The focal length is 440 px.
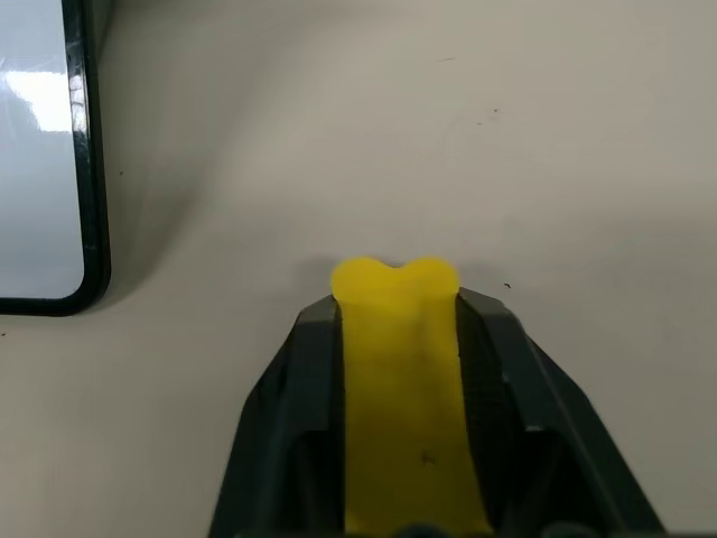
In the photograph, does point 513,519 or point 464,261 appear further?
point 464,261

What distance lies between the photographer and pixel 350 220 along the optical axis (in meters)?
0.119

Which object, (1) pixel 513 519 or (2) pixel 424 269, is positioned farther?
(2) pixel 424 269

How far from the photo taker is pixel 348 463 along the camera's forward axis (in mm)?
84

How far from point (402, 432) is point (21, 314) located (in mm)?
96

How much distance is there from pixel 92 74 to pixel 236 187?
0.041 meters

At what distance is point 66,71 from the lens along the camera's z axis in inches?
3.93

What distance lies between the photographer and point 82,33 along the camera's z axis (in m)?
0.099

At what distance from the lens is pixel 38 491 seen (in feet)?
0.334

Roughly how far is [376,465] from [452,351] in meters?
0.027

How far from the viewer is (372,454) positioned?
0.085 metres

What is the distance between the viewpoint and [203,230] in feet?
0.385

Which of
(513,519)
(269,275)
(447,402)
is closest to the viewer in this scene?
(513,519)

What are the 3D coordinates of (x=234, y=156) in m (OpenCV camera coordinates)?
(-0.033, -0.031, 0.122)

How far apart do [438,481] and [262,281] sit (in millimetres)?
63

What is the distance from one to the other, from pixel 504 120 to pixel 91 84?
0.109 metres

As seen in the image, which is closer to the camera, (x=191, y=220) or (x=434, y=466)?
(x=434, y=466)

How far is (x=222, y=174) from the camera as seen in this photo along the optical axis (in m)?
0.121

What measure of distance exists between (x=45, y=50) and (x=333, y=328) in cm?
9.2

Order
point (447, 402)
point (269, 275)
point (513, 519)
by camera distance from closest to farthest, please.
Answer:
point (513, 519) < point (447, 402) < point (269, 275)

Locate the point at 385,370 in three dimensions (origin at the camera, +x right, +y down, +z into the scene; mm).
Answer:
(7, 21, 90)

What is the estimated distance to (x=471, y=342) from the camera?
8.4 cm

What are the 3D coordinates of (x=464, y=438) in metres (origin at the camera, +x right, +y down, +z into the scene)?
(0.022, 0.033, 0.086)
